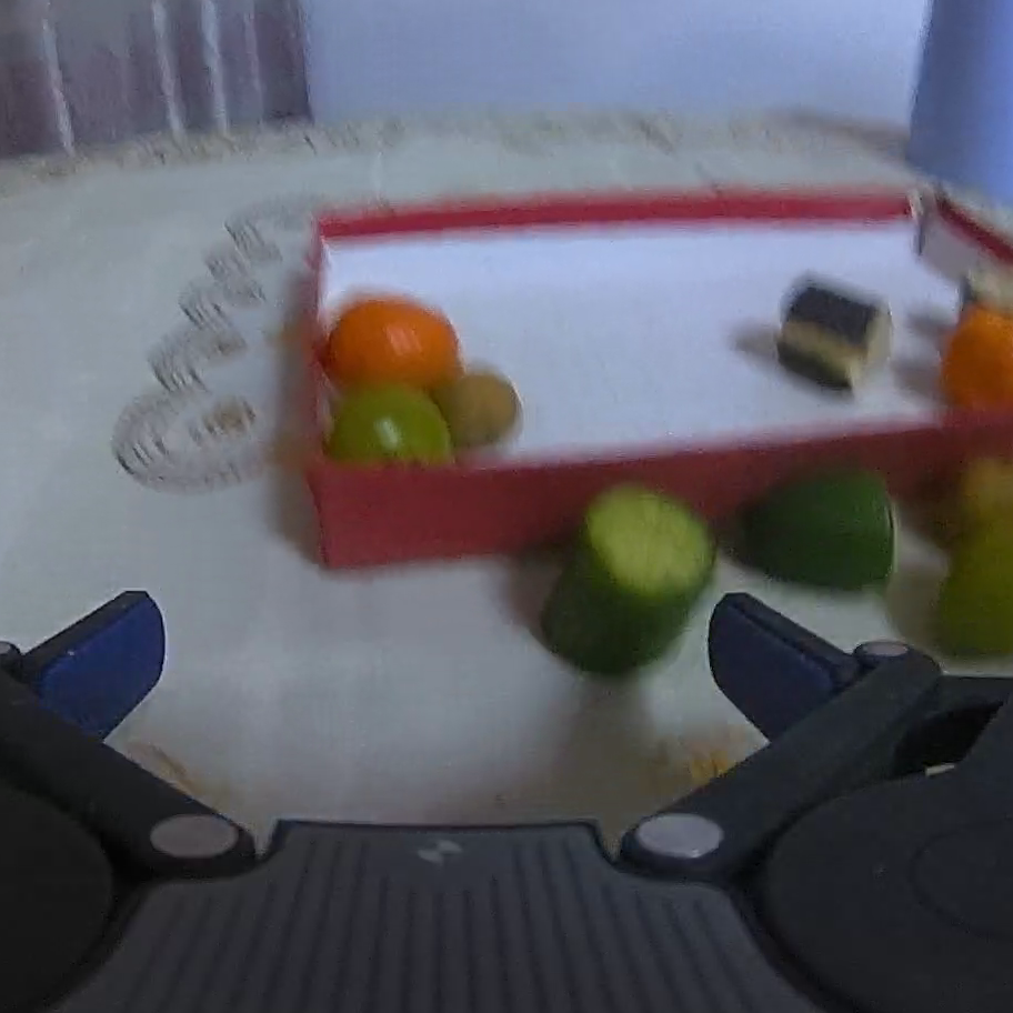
Query: If someone slid the red-walled tray at (630, 317) over to the smaller green tomato at (1001, 598), would it travel up or down in the frame?
Result: down
Query: If the robot picked up the green cut fruit at (637, 573) and set it down at the blue kettle, would the object move farther from the camera or closer to the camera?
Result: farther
Query: Depth relative to the camera, the orange at (383, 342) vs the green cut fruit at (637, 573): closer or farther?
Result: farther
